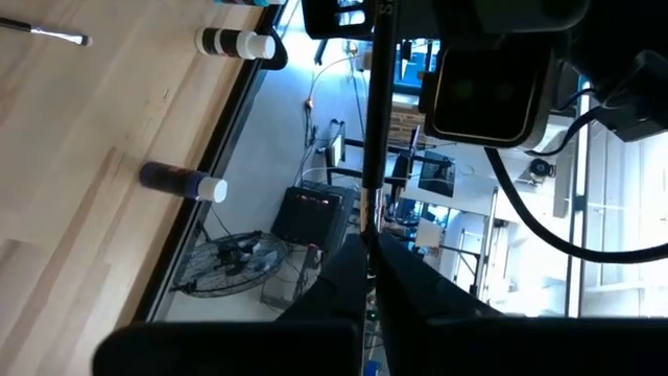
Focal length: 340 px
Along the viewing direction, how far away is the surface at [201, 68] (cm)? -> Approximately 45.5 cm.
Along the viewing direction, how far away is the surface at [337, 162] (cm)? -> Approximately 393.9 cm.
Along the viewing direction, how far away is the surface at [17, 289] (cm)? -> Approximately 29.0 cm.
